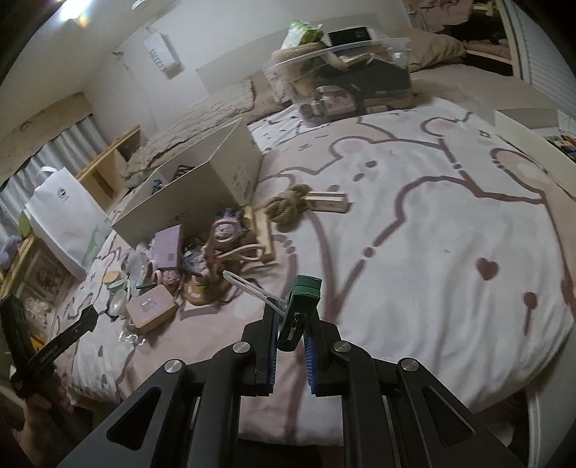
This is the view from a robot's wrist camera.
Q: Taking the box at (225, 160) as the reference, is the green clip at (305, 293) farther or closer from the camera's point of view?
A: Closer
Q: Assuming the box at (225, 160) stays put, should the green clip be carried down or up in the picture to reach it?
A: Up
